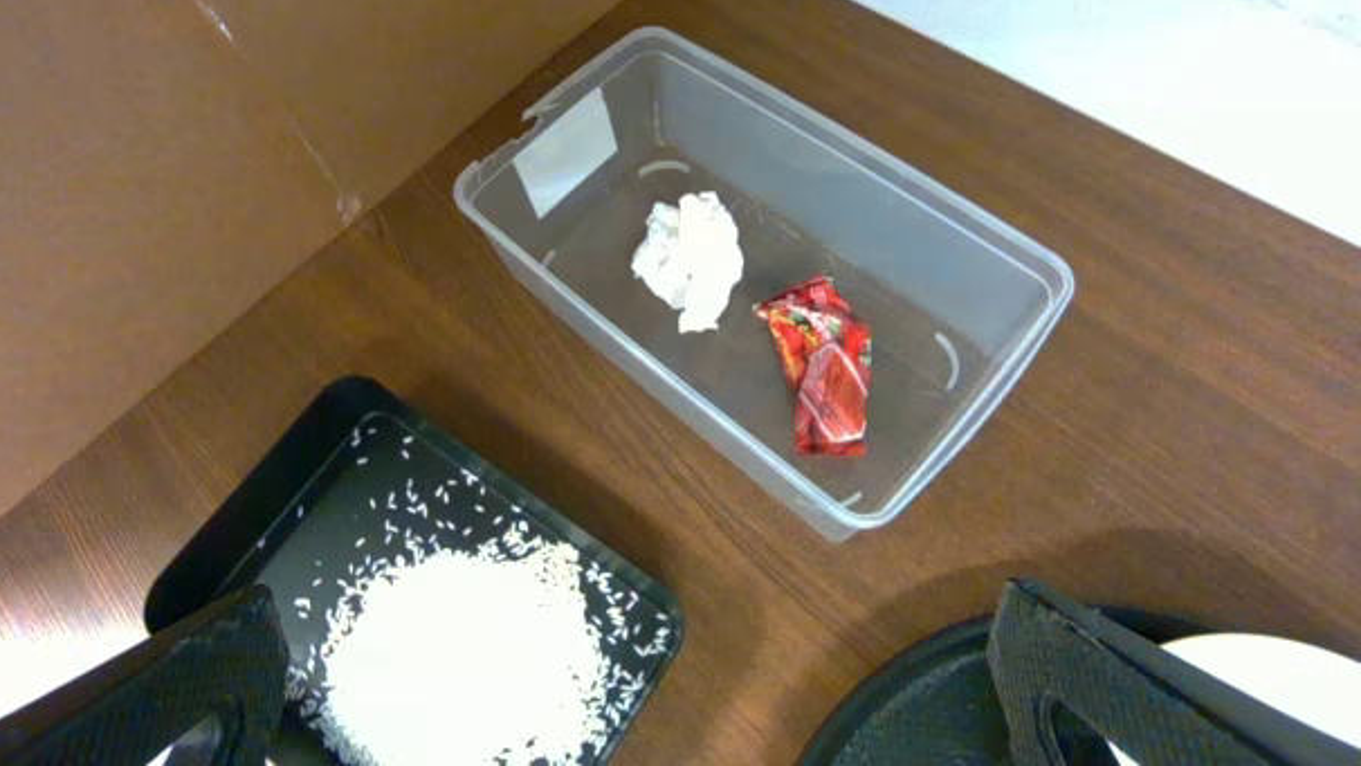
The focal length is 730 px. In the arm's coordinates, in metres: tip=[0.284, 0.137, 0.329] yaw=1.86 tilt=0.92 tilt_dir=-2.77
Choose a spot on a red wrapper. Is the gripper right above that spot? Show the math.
Red wrapper: at (818, 335)
Spot straight below the gripper: (707, 701)
Gap right in the image: about 0.073 m
Gap up in the image: about 0.200 m
Image right, in the arm's axes = (cos(yaw), sin(yaw)) = (cos(1.86), sin(1.86)) = (-0.285, 0.958)
Image up, in the arm's axes = (-sin(yaw), cos(yaw)) = (-0.958, -0.285)
Move = gap right * image right + gap up * image up = 0.073 * (-0.285, 0.958) + 0.200 * (-0.958, -0.285) = (-0.212, 0.013) m
New position = tip + move = (0.284, 0.137) + (-0.212, 0.013) = (0.072, 0.150) m
Length of the move = sqrt((-0.212)^2 + 0.013^2) = 0.212 m
Lined up (within 0.02 m)? 0.212 >= 0.02, so no
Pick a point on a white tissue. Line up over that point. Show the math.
White tissue: at (690, 257)
Spot straight below the gripper: (707, 701)
Gap right in the image: about -0.003 m
Gap up in the image: about 0.267 m
Image right, in the arm's axes = (cos(yaw), sin(yaw)) = (cos(1.86), sin(1.86)) = (-0.285, 0.958)
Image up, in the arm's axes = (-sin(yaw), cos(yaw)) = (-0.958, -0.285)
Move = gap right * image right + gap up * image up = -0.003 * (-0.285, 0.958) + 0.267 * (-0.958, -0.285) = (-0.255, -0.079) m
New position = tip + move = (0.284, 0.137) + (-0.255, -0.079) = (0.029, 0.058) m
Length of the move = sqrt((-0.255)^2 + (-0.079)^2) = 0.267 m
Lined up already (within 0.02 m)? 0.267 >= 0.02, so no
